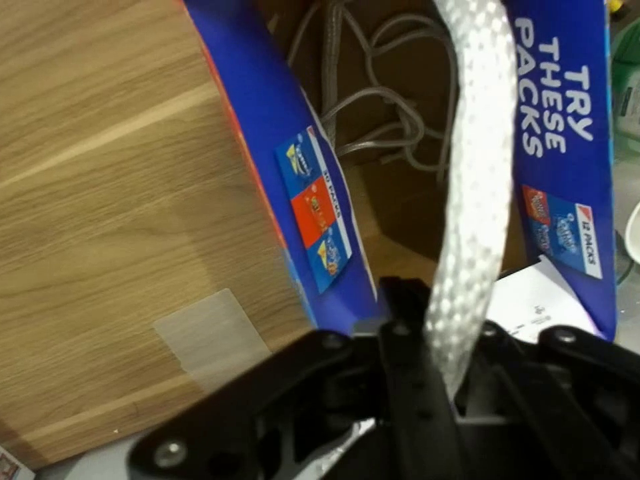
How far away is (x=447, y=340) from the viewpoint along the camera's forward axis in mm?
124

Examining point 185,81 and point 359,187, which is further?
point 359,187

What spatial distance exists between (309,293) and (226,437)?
163 mm

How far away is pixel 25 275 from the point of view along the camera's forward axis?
48.1cm

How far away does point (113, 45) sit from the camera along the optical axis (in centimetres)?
39.9

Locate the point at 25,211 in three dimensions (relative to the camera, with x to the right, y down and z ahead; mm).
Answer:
(-273, -27, 453)

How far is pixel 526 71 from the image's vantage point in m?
0.275

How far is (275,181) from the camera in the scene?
0.755ft

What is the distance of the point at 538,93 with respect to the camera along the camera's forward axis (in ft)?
0.883

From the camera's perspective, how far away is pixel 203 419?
9.3 centimetres

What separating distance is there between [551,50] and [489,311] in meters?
0.159

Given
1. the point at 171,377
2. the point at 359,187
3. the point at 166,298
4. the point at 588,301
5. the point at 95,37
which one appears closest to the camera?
the point at 588,301

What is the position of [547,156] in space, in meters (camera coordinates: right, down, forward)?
(0.131, -0.048, 0.283)

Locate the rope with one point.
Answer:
[479,147]

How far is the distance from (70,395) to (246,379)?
0.538 metres

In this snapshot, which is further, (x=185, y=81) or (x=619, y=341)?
(x=619, y=341)

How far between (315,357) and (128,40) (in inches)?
14.81

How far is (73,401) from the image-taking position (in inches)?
21.86
